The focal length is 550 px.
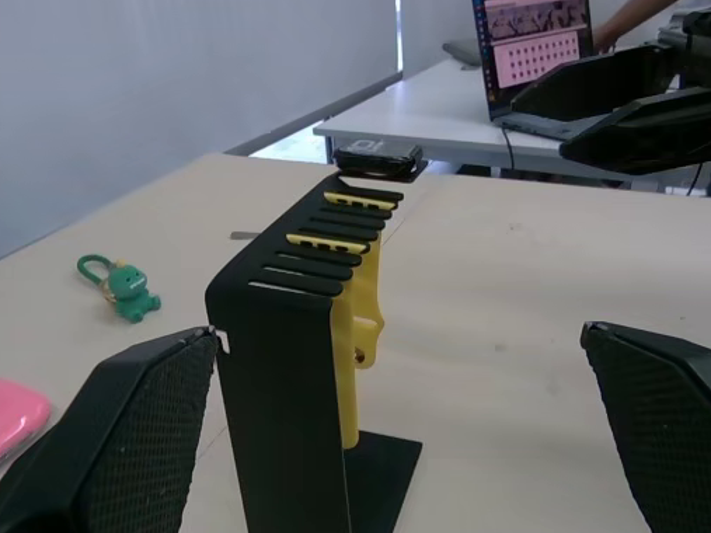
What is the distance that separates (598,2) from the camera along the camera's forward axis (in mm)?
1069

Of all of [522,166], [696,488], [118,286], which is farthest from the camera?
[522,166]

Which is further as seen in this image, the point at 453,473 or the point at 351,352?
the point at 453,473

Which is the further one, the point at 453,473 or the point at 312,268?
the point at 453,473

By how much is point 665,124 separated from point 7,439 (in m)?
0.389

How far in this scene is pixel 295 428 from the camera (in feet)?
0.621

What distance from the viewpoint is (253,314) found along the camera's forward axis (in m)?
0.170

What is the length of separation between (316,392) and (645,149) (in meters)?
0.158

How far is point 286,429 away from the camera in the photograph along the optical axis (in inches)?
7.50

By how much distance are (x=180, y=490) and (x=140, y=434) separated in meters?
0.019

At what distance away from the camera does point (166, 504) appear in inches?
3.02

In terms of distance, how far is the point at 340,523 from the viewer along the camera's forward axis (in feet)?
0.692

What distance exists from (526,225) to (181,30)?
2.309ft

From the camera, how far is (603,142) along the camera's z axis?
0.220m

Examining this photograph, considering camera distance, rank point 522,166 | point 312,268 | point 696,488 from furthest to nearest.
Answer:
point 522,166, point 312,268, point 696,488

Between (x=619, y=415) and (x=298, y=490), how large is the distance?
5.74 inches

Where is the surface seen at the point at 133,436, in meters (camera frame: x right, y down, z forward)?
(-0.028, 0.021, 0.068)

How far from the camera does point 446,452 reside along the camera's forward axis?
32.4 cm

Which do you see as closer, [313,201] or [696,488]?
[696,488]

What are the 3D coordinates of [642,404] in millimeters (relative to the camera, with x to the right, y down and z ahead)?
(43, 21, 82)

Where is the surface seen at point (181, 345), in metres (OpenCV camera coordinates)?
(-0.028, 0.013, 0.090)

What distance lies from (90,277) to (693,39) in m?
0.503

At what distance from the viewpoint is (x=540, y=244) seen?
1.795 feet
